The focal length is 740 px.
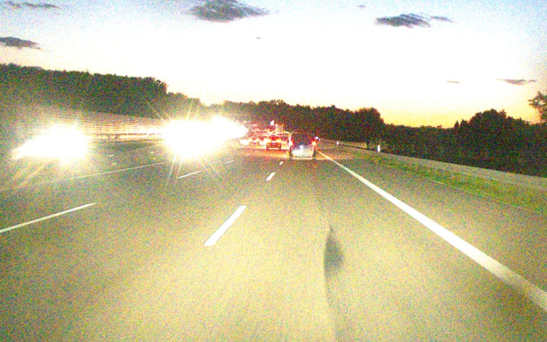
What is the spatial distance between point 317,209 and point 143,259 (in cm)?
777

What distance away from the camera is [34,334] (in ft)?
19.6

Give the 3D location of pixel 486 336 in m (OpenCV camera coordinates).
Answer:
(1.71, 1.26, 5.86)

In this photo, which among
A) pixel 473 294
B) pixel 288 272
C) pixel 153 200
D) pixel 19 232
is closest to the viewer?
pixel 473 294

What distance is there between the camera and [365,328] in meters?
6.12

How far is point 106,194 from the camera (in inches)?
806

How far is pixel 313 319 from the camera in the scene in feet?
21.3

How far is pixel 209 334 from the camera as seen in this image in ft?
19.7

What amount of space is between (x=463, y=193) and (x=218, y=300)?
1708 centimetres

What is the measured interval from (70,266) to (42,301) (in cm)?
187

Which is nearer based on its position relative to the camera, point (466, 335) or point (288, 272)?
point (466, 335)

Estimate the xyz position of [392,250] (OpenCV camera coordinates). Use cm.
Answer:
(170, 109, 1053)

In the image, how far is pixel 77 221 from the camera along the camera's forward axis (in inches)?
546

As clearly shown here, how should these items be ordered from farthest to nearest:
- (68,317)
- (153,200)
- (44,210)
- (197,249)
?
(153,200) > (44,210) > (197,249) > (68,317)

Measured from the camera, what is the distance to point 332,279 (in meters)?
8.36

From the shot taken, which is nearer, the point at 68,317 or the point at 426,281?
the point at 68,317

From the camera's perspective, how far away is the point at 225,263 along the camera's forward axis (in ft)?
30.8

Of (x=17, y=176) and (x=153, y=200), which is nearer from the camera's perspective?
(x=153, y=200)

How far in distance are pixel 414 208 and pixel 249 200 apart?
4.33m

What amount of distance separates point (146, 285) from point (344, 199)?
40.3 feet

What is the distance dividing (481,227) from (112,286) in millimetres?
8114

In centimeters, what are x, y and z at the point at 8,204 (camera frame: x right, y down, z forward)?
(-588, 70, 1690)

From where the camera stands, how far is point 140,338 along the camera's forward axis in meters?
5.89
